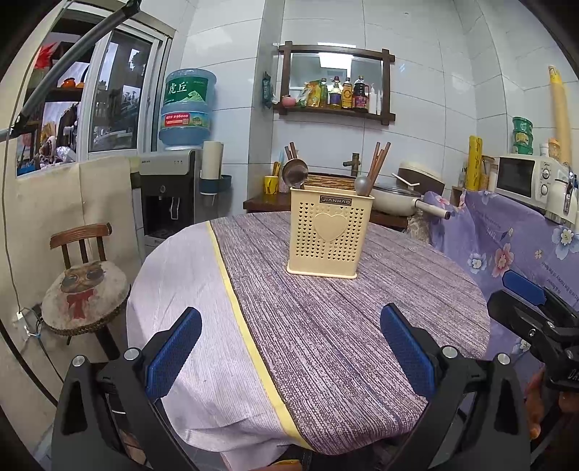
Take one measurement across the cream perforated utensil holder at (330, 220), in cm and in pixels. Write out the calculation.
Actual size ~ 12.9 cm
Opposite edges: (291, 229), (365, 235)
Size in the image = sqrt((365 - 291)**2 + (235 - 229)**2) = 74 px
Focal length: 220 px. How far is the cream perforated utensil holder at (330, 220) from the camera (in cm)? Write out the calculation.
Depth = focal length * actual size / size in the image = 220 * 12.9 / 74 = 38.4 cm
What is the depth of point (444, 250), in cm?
80.0
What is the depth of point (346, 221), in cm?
36.2
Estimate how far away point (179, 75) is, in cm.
68.7
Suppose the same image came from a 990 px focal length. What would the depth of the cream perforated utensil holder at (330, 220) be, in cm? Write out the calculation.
Depth = focal length * actual size / size in the image = 990 * 12.9 / 74 = 172.6 cm
